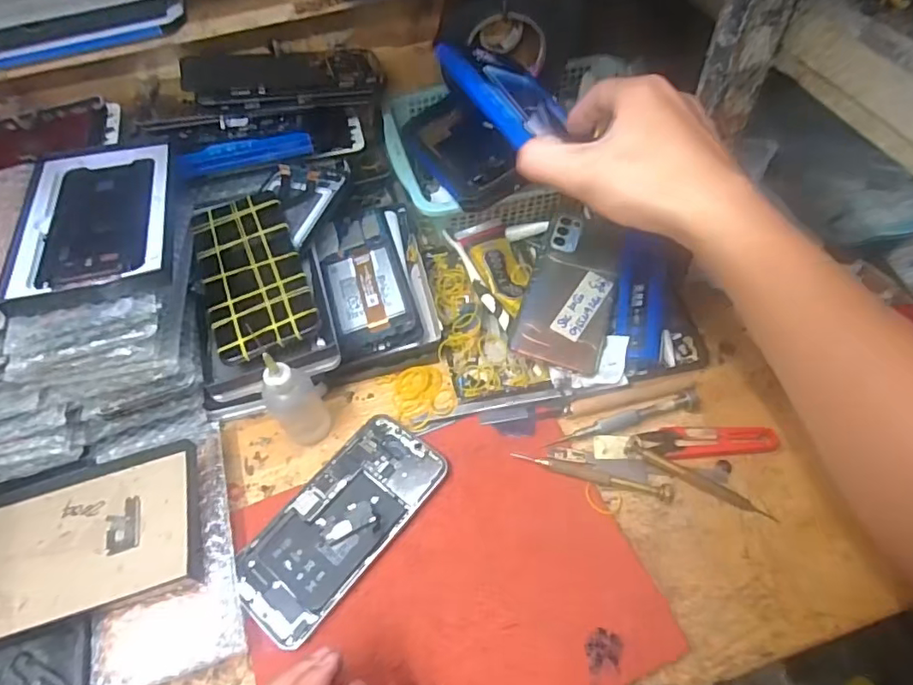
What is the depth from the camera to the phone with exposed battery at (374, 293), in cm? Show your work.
Opposite edges: (353, 217), (386, 352)
Real size across the view ≈ 12.6 cm
Apparent size = √((386 - 353)² + (352 - 217)²) = 139 px
Focal length ≈ 550 px
Depth = focal length · real size / apparent size = 550 · 12.6 / 139 = 49.9 cm
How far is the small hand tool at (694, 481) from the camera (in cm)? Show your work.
Opposite edges: (628, 443), (777, 521)
Real size across the view ≈ 12.3 cm
Apparent size = √((777 - 628)² + (521 - 443)²) = 168 px
Depth = focal length · real size / apparent size = 550 · 12.3 / 168 = 40.3 cm
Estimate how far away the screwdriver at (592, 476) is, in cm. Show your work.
Opposite edges: (513, 452), (672, 496)
Real size across the view ≈ 12.1 cm
Apparent size = √((672 - 513)² + (496 - 452)²) = 165 px
Depth = focal length · real size / apparent size = 550 · 12.1 / 165 = 40.3 cm
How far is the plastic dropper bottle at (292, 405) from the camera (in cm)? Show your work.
Opposite edges: (263, 354), (327, 435)
Real size across the view ≈ 7.8 cm
Apparent size = √((327 - 263)² + (435 - 354)²) = 103 px
Depth = focal length · real size / apparent size = 550 · 7.8 / 103 = 41.7 cm
